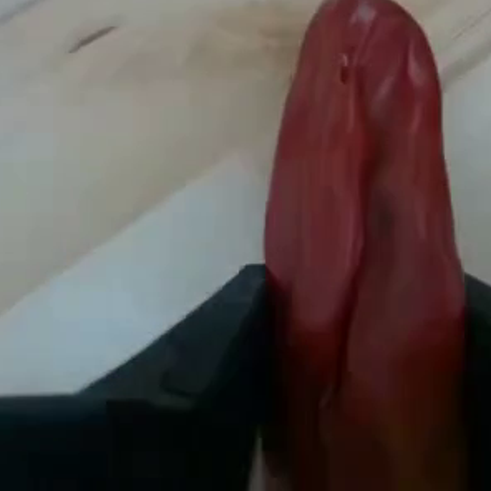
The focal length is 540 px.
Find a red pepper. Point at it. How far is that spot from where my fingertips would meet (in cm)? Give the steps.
Where the fingertips would meet: at (346, 291), depth: about 11.0 cm
Red pepper: at (364, 267), depth: about 8.4 cm
Forward = object depth - fingertip depth = 8.4 - 11.0 = -2.6 cm
Right of the fingertips: about 0.0 cm
Down from the fingertips: about -0.8 cm
Total distance = sqrt(forward^2 + right^2 + down^2) = sqrt((-2.6)^2 + 0.0^2 + (-0.8)^2) = 2.7 cm
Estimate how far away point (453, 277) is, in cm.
8.5
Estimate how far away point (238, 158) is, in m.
0.124
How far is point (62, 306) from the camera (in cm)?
10.9
